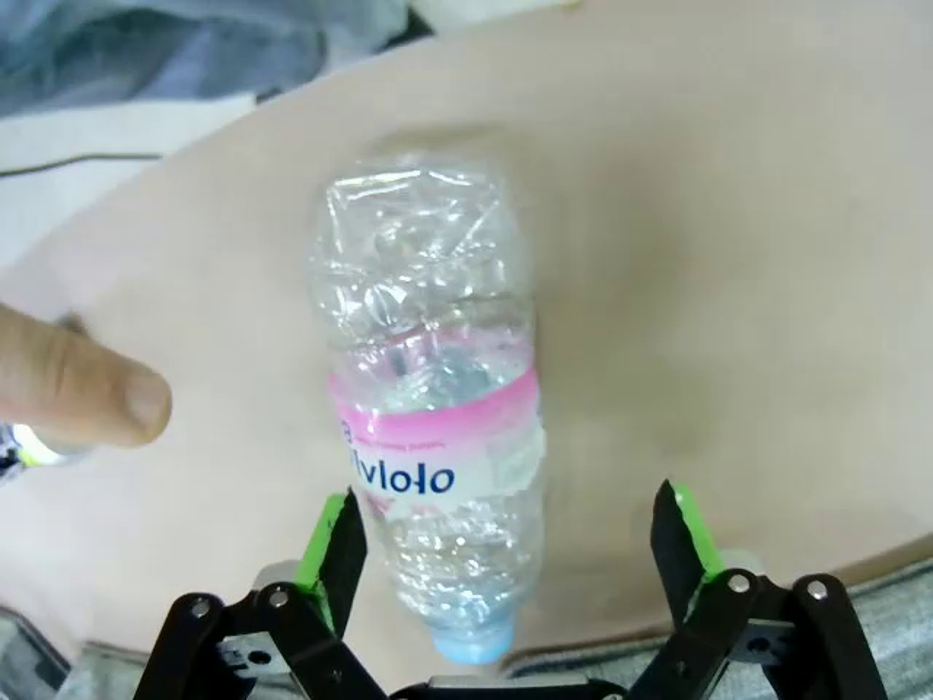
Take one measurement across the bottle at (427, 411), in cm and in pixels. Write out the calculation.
True size ≈ 4.8 cm
Edges: (340, 419), (539, 403)
Size in the image = √((539 - 340)² + (419 - 403)²) = 200 px
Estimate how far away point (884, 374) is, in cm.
14.6
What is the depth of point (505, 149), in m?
0.137
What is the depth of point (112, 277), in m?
0.170
